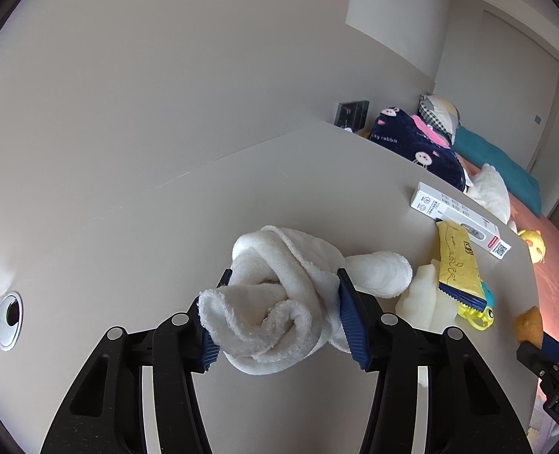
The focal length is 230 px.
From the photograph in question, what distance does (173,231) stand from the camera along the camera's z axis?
18.8 centimetres

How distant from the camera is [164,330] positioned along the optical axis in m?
0.068

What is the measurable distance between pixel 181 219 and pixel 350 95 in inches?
18.35

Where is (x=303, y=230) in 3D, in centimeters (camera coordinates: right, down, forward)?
(2.2, 0.3, 20.5)

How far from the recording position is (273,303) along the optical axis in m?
0.089

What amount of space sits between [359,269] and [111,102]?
0.762ft

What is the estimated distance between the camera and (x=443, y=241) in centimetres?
17.8

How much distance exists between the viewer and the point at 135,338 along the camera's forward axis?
68 millimetres

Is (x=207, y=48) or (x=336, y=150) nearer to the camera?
(x=207, y=48)

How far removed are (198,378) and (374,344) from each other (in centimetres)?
10.3

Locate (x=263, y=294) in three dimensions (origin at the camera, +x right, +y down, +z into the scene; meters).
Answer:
(-0.007, 0.027, 0.090)

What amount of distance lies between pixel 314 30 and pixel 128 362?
0.409m

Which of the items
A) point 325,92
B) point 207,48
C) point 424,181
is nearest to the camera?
point 207,48

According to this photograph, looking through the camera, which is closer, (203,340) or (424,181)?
(203,340)

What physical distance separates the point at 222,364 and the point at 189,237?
10.8 cm

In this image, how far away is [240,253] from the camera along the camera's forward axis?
11.3 cm

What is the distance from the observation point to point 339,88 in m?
0.400

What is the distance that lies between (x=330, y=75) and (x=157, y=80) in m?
0.316

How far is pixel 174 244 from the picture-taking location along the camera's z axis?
0.177 meters

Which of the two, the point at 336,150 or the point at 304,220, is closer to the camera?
the point at 304,220

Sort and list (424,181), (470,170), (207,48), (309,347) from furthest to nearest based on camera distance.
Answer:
(470,170) > (424,181) > (207,48) > (309,347)

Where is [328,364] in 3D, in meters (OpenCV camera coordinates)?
(0.030, 0.086, 0.123)

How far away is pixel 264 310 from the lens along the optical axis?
0.085 metres
